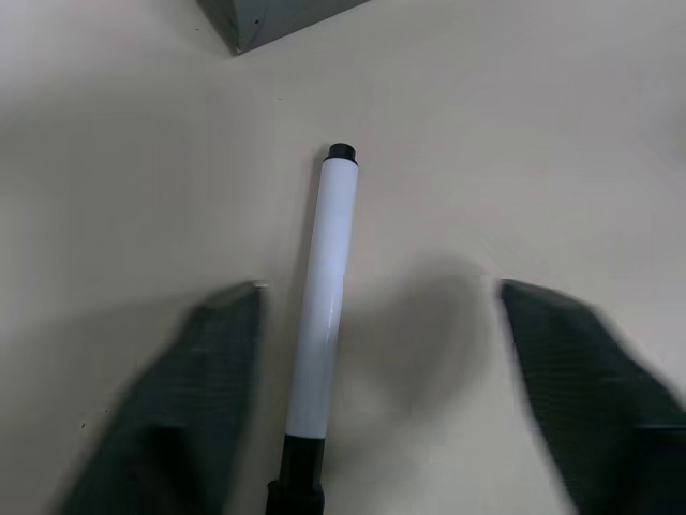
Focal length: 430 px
Q1. Camera-wise, the white-barrelled marker at pixel 327,290 or point 279,59, which is closer? Reply in plain English.
A1. Between the white-barrelled marker at pixel 327,290 and point 279,59, the one closer to the camera is the white-barrelled marker at pixel 327,290.

Q2. What depth would a depth sensor at the camera report for point 280,445? (in cm) Reply in plain English.
A2. From the viewpoint of this photo, point 280,445 is 10.0 centimeters away.

Q3. Measure point 409,293 to the white-barrelled marker at pixel 327,290, straight line. (in cm) Reply in plain English.
A3. The white-barrelled marker at pixel 327,290 lies at a distance from point 409,293 of about 2.4 centimeters.

